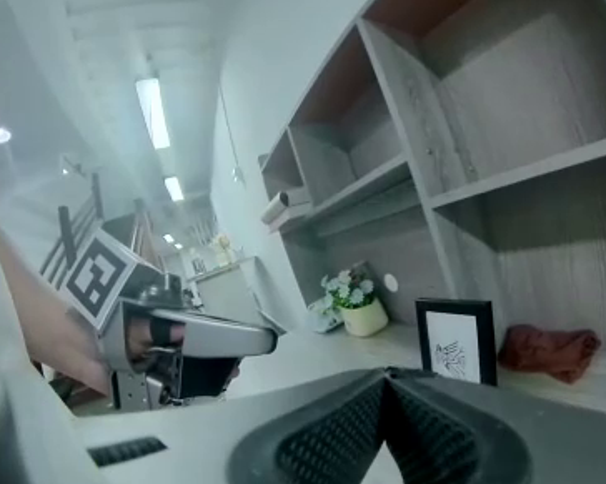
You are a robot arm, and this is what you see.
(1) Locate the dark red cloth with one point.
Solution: (551,353)
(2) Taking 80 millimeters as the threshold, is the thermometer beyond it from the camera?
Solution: Not in the image.
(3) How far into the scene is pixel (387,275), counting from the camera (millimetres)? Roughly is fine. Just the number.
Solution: 601
